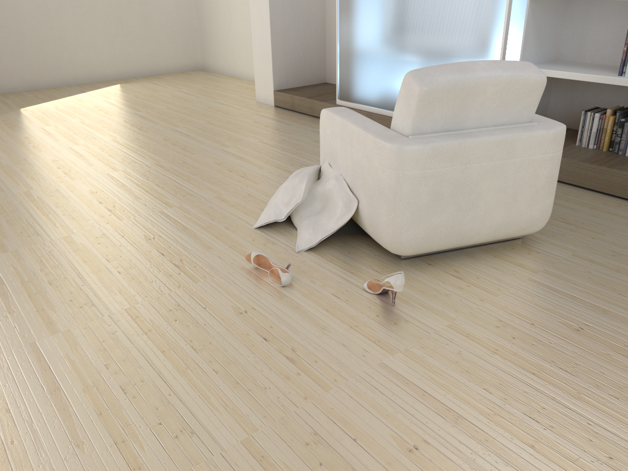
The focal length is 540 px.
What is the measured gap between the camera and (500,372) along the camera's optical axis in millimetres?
1799

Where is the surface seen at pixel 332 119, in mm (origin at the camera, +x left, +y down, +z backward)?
(-93, -592, -2786)

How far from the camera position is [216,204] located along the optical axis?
322cm

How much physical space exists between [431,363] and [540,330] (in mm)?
471

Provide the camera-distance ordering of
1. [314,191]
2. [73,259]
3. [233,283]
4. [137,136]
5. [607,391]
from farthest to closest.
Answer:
[137,136] → [314,191] → [73,259] → [233,283] → [607,391]

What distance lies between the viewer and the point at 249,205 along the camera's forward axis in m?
3.20

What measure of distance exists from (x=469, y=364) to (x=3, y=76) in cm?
697

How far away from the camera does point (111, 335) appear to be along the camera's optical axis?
6.68ft

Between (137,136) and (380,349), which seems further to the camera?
(137,136)

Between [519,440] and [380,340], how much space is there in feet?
1.93

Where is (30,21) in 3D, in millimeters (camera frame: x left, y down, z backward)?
(3496, -2642, -6703)

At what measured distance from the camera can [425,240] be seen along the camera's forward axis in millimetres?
2397

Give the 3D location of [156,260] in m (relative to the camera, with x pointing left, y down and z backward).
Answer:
(0.75, 0.12, -2.58)

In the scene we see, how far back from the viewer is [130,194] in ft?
11.2

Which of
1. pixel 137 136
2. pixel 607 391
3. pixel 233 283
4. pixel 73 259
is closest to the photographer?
pixel 607 391

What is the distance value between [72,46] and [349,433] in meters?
7.08

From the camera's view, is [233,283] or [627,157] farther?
[627,157]

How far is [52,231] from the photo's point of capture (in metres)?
2.91

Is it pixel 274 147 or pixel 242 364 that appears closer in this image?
pixel 242 364

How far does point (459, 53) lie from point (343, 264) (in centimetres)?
208

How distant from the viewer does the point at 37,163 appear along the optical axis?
405 cm

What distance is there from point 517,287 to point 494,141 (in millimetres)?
624

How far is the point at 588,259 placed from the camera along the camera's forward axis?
8.20 feet
